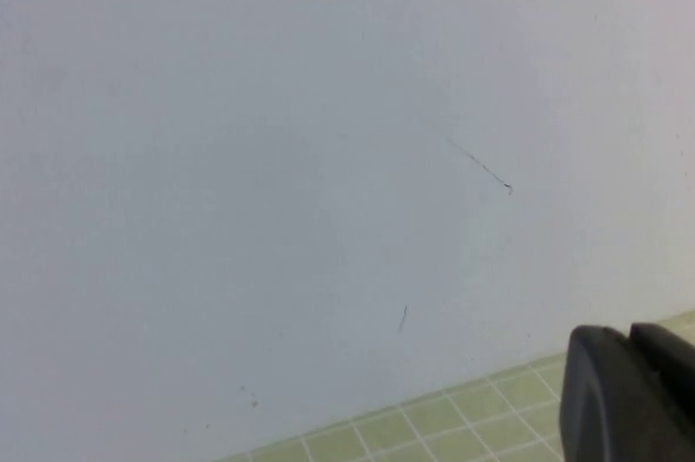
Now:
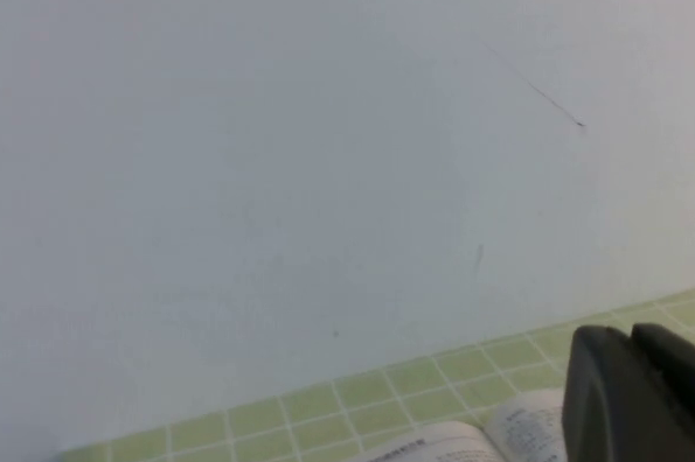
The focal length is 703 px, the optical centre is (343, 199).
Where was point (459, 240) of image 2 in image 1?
[381, 306]
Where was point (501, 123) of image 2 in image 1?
[424, 191]
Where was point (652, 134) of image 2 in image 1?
[569, 195]
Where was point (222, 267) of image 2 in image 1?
[131, 351]
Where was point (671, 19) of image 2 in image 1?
[589, 85]
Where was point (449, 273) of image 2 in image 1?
[370, 339]
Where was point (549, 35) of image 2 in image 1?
[472, 104]
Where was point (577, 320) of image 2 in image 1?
[496, 374]
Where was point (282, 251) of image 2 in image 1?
[196, 330]
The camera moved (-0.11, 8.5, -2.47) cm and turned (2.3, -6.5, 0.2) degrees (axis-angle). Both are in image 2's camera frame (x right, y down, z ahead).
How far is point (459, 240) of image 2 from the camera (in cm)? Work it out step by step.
In image 1: (381, 306)
Lens distortion: small
Corrected for the turn = (381, 306) rotated by (-2.3, 6.5, -0.2) degrees = (463, 336)
Parallax in y = 336 - 240 = 96 px
Pixels from centre = 336 - 199 = 137 px
Depth = (focal length * move down - pixels from centre * move ahead) / parallax = (703 * 8.5 - 137 * (-2.47)) / 96 = (5975.5 - (-338.39)) / 96 = 6313.89 / 96 = 65.8 cm
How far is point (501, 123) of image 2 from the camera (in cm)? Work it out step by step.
In image 1: (424, 191)
Lens distortion: small
Corrected for the turn = (424, 191) rotated by (-2.3, 6.5, -0.2) degrees = (506, 219)
Parallax in y = 219 - 123 = 96 px
Pixels from centre = 219 - 199 = 20 px
Depth = (focal length * move down - pixels from centre * move ahead) / parallax = (703 * 8.5 - 20 * (-2.47)) / 96 = (5975.5 - (-49.4)) / 96 = 6024.9 / 96 = 62.8 cm
